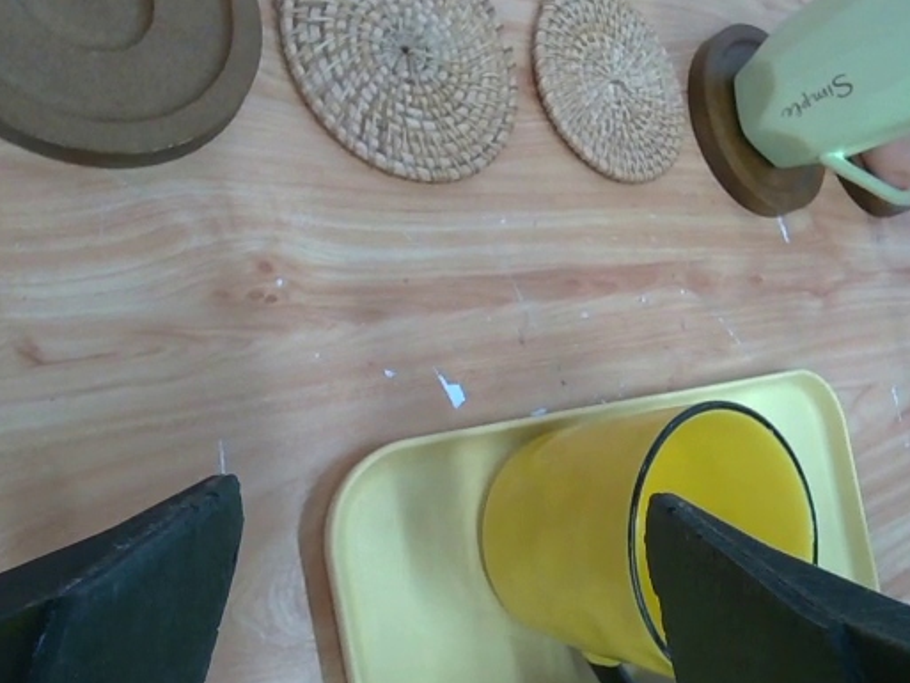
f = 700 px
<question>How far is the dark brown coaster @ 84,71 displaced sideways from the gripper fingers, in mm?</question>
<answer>112 millimetres to the left.</answer>
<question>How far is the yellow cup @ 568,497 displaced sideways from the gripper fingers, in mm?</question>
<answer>40 millimetres to the right.</answer>
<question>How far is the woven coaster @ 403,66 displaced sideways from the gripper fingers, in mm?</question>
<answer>20 millimetres to the left.</answer>
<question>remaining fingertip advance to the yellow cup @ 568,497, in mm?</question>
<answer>42 millimetres.</answer>
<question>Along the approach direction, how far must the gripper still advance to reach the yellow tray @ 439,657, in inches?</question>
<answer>0.5 inches.</answer>
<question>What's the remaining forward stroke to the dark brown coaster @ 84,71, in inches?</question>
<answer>5.1 inches.</answer>
